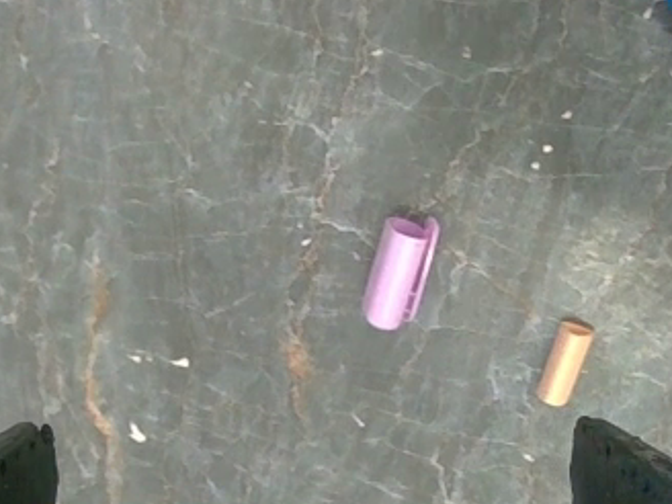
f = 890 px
Operator: Determine whether pixel 117,443 is located at a distance greater than 90cm from the camera. Return a boolean.
Robot: False
Operator: From where this photo was taken, how far away is pixel 435,179?
Robot: About 34.0cm
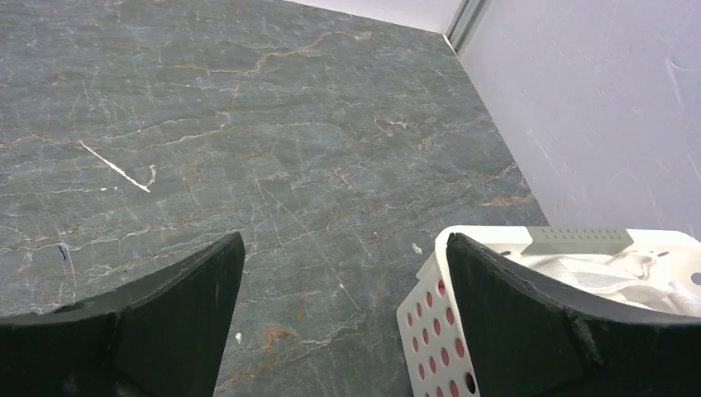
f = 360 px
Operator: Determine whether pixel 565,247 is located at a distance greater than 50cm from the camera. Return a boolean.
Robot: False
Operator: From where this photo was taken, how far away is pixel 147,238?
Robot: About 22.7cm
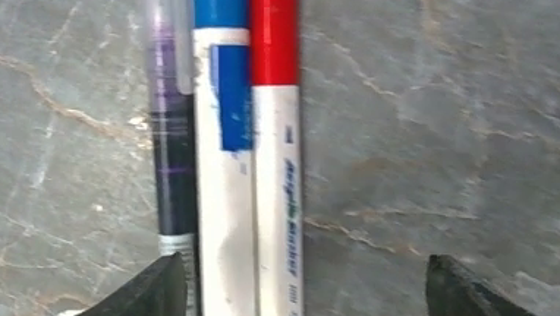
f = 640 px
Operator: Determine whether pixel 157,82 is located at a distance greater than 40cm from the camera. Return a boolean.
Robot: False
Operator: From where this photo was taken, how far away is pixel 34,302?
Robot: About 19.7cm
